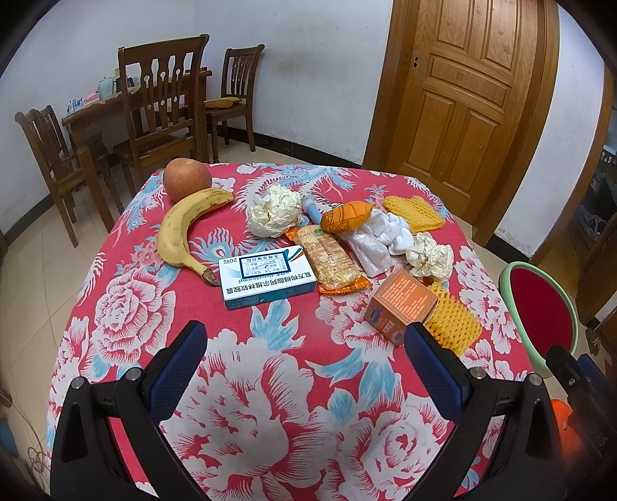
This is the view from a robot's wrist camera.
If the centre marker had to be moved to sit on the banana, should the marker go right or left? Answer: left
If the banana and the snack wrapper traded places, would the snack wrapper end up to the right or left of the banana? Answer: left
